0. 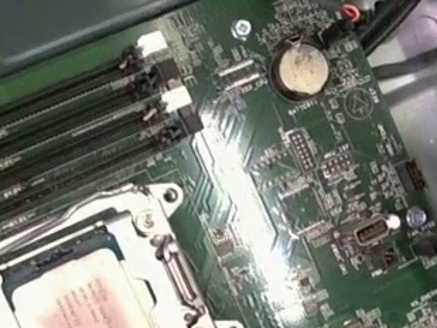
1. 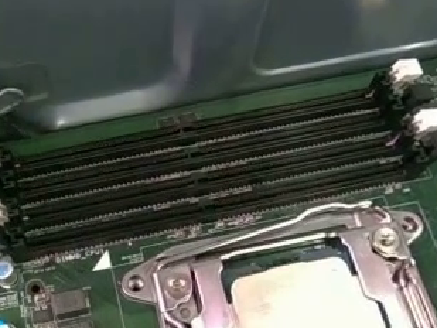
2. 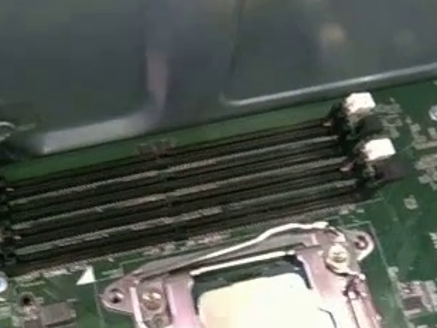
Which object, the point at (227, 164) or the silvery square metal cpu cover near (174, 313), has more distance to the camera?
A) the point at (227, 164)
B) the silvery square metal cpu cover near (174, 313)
A) the point at (227, 164)
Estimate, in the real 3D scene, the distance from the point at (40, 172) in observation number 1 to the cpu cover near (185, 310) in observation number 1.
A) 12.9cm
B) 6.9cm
B) 6.9cm
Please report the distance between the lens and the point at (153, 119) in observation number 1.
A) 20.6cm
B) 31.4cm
A) 20.6cm
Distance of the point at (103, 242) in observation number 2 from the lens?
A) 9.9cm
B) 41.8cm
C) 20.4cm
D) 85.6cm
C) 20.4cm
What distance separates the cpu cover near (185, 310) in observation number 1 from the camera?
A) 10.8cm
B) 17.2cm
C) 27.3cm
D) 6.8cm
B) 17.2cm
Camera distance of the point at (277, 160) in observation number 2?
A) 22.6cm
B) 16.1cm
A) 22.6cm
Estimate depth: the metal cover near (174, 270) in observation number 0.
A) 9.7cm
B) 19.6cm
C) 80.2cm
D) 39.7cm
B) 19.6cm
